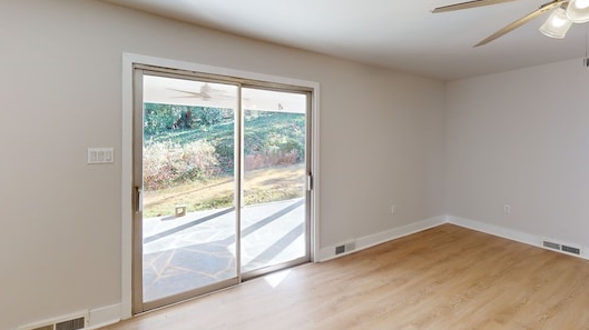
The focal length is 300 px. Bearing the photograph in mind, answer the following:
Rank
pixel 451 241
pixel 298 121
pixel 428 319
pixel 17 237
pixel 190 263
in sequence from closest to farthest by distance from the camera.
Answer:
1. pixel 17 237
2. pixel 428 319
3. pixel 190 263
4. pixel 298 121
5. pixel 451 241

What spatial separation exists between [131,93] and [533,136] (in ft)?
16.2

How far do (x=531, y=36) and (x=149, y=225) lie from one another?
398 cm

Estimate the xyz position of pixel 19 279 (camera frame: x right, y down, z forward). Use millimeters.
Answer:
(-1866, 778, 1982)

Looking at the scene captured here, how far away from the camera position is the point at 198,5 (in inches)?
89.0

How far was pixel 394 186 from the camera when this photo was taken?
14.5ft

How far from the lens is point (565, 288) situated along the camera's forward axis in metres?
2.90

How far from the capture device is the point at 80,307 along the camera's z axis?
2.18 m

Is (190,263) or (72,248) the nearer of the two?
(72,248)

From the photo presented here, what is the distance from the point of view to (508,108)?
173 inches

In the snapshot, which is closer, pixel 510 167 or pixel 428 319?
pixel 428 319

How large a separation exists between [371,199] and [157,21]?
3.22 metres

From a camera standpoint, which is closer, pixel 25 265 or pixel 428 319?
pixel 25 265

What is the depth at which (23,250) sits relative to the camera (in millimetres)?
1994

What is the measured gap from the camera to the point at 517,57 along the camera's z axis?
3639 millimetres

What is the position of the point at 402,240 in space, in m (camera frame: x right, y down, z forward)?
(1.55, 1.09, 4.29)

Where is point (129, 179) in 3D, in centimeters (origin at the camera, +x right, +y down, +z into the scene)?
(-131, 12, 234)

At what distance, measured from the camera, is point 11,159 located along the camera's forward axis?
6.39 ft

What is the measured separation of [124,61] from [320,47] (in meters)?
1.93

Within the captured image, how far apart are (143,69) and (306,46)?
167 centimetres

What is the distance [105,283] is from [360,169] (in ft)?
9.90

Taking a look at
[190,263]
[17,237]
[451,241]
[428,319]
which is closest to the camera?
[17,237]

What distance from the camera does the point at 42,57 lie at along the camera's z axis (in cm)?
203
